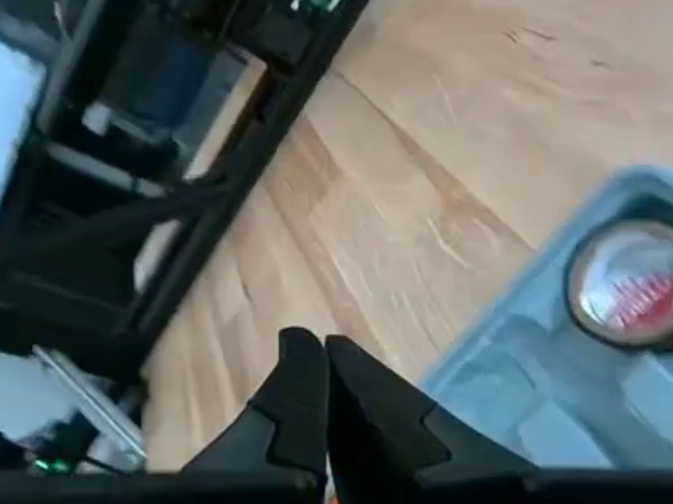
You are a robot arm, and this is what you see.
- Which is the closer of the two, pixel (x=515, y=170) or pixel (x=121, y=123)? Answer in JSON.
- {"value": "pixel (x=515, y=170)"}
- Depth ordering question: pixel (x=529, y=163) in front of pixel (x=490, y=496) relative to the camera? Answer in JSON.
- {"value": false}
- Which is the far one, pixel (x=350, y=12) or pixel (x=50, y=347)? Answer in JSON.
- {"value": "pixel (x=50, y=347)"}
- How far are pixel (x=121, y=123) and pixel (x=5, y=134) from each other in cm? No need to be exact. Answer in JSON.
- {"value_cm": 67}
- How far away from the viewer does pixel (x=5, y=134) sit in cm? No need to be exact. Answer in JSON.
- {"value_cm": 206}
